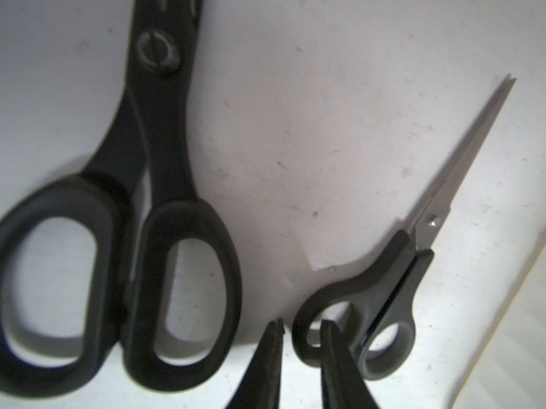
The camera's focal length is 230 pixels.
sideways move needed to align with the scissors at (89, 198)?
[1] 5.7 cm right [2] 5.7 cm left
2

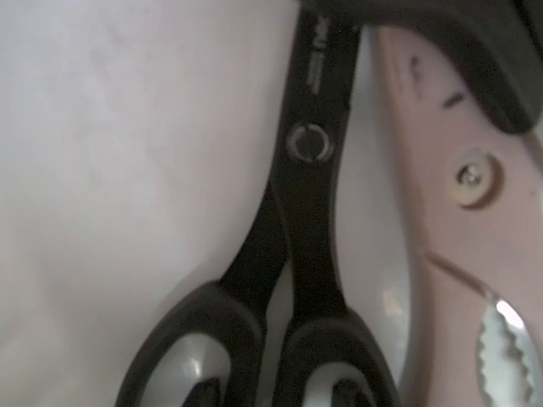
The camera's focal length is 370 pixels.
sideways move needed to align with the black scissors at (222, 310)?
1.1 cm left

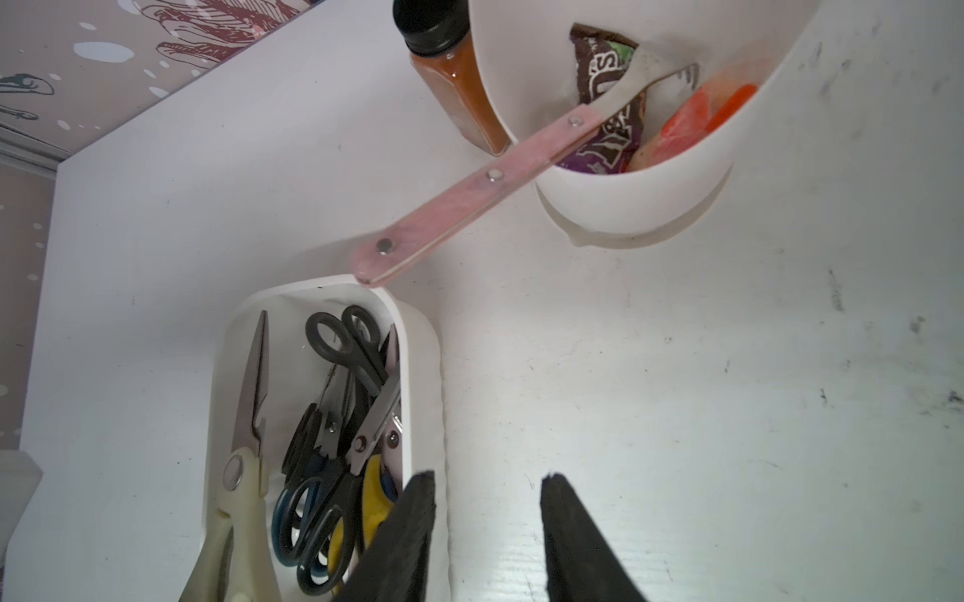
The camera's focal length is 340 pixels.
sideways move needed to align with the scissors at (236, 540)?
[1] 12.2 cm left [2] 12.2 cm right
1

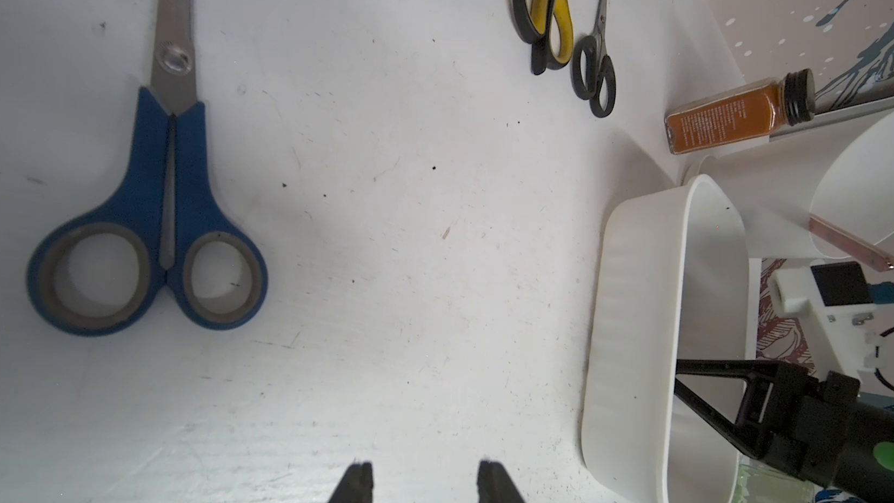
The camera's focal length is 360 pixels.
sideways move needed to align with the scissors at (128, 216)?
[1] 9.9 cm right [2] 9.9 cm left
2

